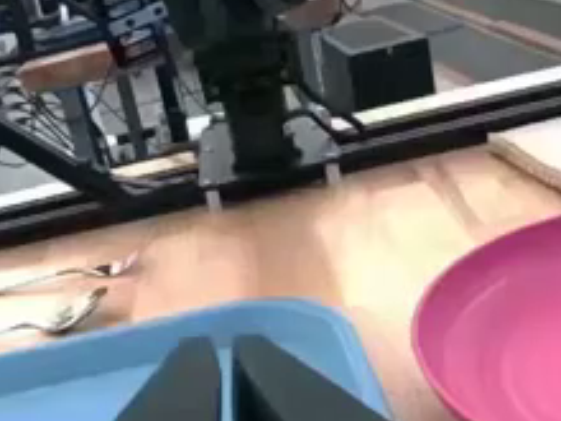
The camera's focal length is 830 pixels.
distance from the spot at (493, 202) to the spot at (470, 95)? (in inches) 9.5 inches.
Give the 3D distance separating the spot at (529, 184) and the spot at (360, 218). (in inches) 5.0 inches.
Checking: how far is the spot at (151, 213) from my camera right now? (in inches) 29.6 inches.
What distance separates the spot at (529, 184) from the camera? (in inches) 25.7 inches.
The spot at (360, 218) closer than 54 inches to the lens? Yes.
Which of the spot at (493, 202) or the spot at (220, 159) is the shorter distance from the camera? The spot at (493, 202).
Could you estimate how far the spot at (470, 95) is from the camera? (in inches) 33.5 inches.
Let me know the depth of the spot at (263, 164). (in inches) 29.6 inches.
